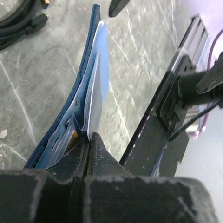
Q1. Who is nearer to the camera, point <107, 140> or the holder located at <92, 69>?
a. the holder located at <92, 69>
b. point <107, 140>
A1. a. the holder located at <92, 69>

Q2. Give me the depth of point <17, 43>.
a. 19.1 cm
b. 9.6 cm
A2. a. 19.1 cm

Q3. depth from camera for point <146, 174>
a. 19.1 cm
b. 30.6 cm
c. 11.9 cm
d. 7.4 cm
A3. b. 30.6 cm

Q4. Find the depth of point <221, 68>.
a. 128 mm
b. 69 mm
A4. a. 128 mm

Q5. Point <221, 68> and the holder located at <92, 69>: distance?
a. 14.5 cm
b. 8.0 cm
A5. b. 8.0 cm

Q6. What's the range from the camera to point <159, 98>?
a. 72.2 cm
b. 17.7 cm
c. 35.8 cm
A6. c. 35.8 cm

